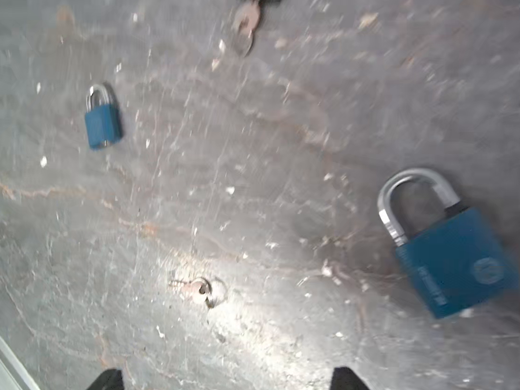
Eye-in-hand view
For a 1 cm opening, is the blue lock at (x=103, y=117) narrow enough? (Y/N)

N.

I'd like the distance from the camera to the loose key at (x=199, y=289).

About 20.3 cm.

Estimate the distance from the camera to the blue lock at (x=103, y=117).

About 22.4 cm.

